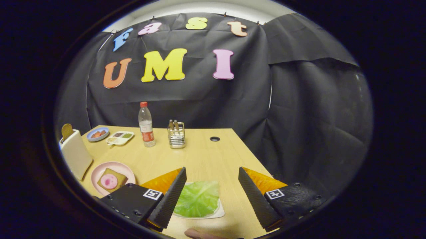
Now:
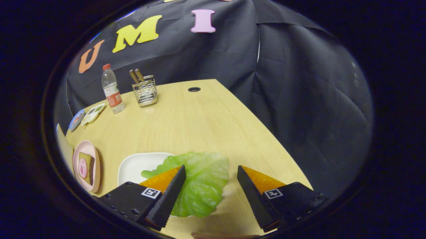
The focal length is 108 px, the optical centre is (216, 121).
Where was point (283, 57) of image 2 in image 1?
[290, 104]
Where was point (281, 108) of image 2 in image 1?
[287, 151]
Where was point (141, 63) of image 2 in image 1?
[169, 102]
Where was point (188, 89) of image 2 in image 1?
[210, 138]
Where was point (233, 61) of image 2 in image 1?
[248, 109]
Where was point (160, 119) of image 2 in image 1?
[189, 162]
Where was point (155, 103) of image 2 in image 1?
[184, 147]
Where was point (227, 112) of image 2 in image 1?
[241, 161]
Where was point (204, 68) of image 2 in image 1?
[223, 116]
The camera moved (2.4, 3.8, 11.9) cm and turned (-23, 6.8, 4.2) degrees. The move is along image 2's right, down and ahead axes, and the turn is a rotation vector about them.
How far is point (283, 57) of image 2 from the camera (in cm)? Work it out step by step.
In image 1: (290, 104)
Lens distortion: too large to triangulate
Depth by eye ≈ 42.3 cm
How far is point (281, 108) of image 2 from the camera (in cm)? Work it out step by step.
In image 1: (287, 151)
Lens distortion: too large to triangulate
Depth by eye ≈ 57.6 cm
